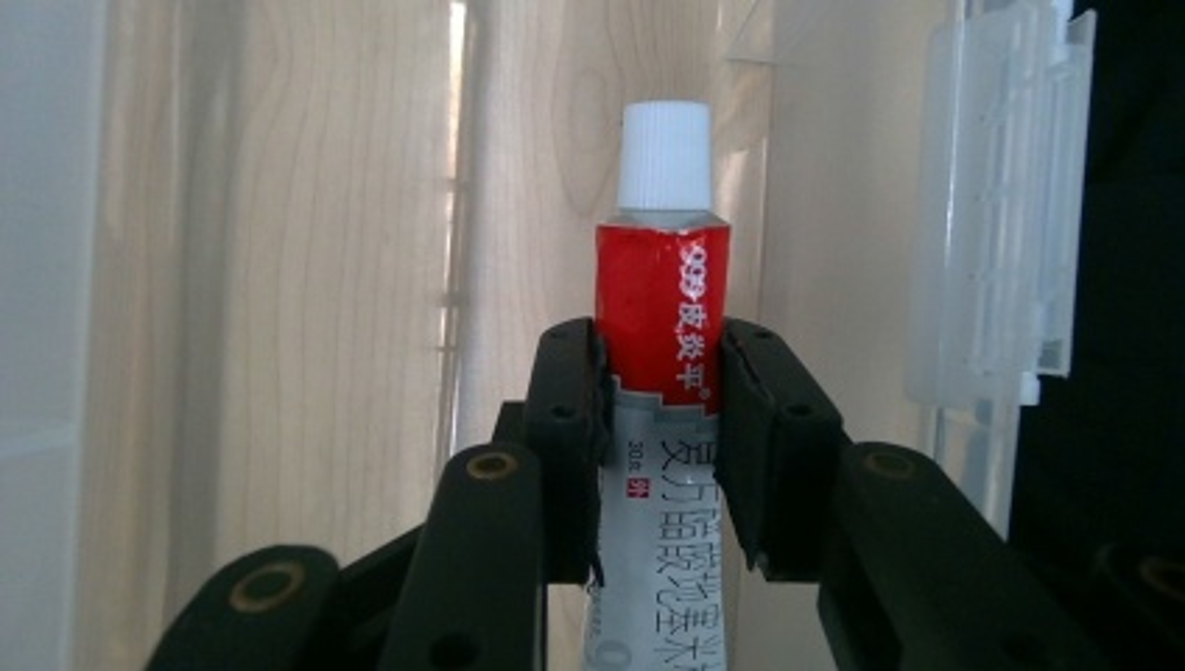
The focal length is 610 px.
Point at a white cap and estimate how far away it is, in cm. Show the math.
Position in the image: (669, 124)
Opposite edges: (665, 102), (665, 208)
Size in pixels = 208 - 102 = 106 px
True size ~ 1.7 cm
Distance from the camera = focal length * true size / size in pixels = 610 * 1.7 / 106 = 9.8 cm
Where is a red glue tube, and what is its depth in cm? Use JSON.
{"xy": [655, 608], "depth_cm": 10.0}
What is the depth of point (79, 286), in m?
0.181
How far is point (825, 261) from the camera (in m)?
0.188
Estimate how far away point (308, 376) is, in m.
0.185
